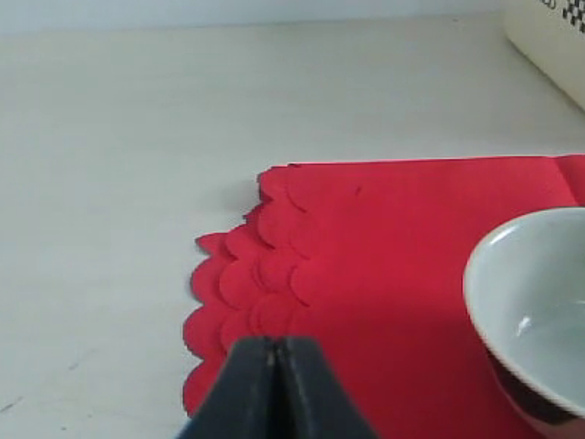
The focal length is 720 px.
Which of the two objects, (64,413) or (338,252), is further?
(338,252)

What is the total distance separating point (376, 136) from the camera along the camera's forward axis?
19.87 inches

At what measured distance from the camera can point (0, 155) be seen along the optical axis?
1.612 feet

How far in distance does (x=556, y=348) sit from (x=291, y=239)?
14.6 cm

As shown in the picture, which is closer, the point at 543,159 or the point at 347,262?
the point at 347,262

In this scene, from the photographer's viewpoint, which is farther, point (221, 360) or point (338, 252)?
point (338, 252)

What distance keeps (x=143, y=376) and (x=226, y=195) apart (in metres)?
0.146

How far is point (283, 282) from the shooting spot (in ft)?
1.256

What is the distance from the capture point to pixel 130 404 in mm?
326

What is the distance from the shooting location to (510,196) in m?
0.427

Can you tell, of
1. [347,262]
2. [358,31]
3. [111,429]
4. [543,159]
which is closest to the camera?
[111,429]

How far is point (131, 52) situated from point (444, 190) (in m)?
0.322

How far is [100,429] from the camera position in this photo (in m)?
0.316

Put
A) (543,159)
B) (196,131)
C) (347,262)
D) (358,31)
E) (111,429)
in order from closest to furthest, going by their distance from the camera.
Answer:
(111,429)
(347,262)
(543,159)
(196,131)
(358,31)

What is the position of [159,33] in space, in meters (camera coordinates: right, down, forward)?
(-0.120, -0.169, 0.649)

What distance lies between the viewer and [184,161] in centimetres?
48.3

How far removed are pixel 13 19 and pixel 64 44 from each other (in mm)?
54

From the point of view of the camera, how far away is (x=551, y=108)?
53.0 cm

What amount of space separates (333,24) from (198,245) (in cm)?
32.8

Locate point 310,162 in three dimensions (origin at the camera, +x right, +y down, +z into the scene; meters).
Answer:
(0.012, -0.038, 0.479)

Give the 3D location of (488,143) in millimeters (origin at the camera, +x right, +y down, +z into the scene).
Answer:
(132, -51, 494)

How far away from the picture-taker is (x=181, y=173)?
47.2cm

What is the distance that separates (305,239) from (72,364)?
0.458ft
